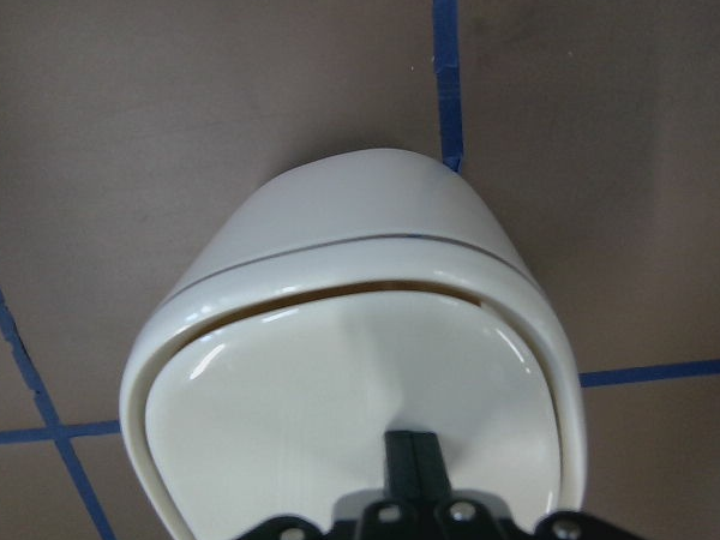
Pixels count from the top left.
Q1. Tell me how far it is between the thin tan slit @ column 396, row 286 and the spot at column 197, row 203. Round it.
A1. 16 cm

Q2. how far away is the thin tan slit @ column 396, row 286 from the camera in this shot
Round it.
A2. 14 cm

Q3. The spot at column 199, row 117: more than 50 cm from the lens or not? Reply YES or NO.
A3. NO

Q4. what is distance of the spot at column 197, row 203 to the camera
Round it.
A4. 27 cm

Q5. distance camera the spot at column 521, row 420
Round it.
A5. 15 cm

